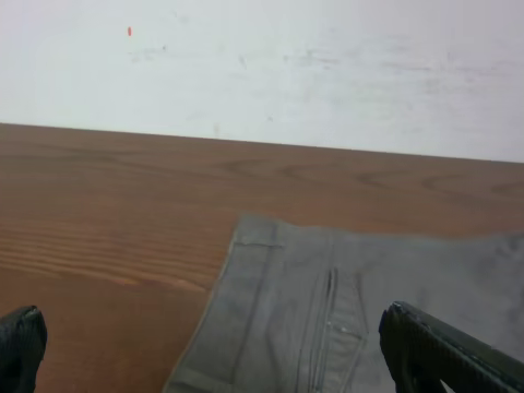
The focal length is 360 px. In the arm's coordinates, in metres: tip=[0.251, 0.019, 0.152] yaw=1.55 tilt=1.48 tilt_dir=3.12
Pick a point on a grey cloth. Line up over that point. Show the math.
Grey cloth: pixel (310, 283)
Going straight down, the gripper lands: below the picture
Offset right in the picture ≈ 0.102 m
Offset up in the picture ≈ 0.181 m
Picture right, in the arm's axes = (cos(yaw), sin(yaw)) = (cos(1.55), sin(1.55)) = (0.021, 1.000)
Picture up, in the arm's axes = (-sin(yaw), cos(yaw)) = (-1.000, 0.021)
Move = offset right · picture right + offset up · picture up = 0.102 · (0.021, 1.000) + 0.181 · (-1.000, 0.021) = (-0.179, 0.106) m
Goal = tip + move = (0.251, 0.019) + (-0.179, 0.106) = (0.072, 0.125) m
Length of the move = √((-0.179)² + 0.106²) = 0.208 m
Lined up before moving (within 0.02 m)? 0.208 ≥ 0.02, so no
